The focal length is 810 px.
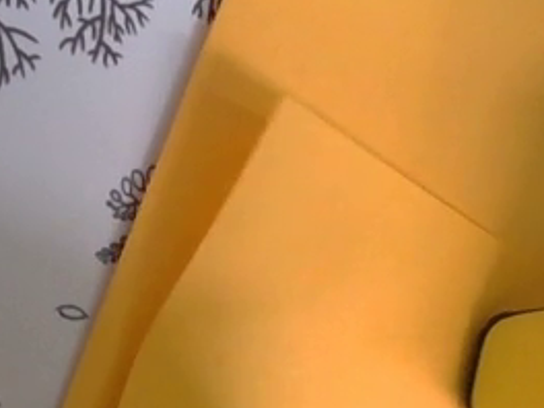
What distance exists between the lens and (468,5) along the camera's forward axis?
0.370 ft

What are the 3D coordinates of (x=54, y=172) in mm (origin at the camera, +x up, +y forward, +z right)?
(3, 83, -23)

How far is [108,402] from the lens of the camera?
8.6 cm

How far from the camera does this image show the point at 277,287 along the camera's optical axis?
0.096 meters

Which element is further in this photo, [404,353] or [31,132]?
[404,353]

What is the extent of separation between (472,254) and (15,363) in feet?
0.210

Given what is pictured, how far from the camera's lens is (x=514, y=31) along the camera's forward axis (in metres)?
0.118

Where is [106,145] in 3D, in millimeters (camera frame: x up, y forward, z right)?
(6, 86, -18)

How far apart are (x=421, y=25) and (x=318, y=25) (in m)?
0.017

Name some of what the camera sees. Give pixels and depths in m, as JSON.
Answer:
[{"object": "paper", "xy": [526, 9], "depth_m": 0.119}]

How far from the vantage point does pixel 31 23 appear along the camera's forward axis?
82mm

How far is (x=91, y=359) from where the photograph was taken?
85mm

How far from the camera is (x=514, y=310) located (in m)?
0.119

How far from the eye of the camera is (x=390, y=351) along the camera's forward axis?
106 millimetres

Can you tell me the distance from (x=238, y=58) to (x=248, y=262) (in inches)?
0.94

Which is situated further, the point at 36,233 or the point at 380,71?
the point at 380,71
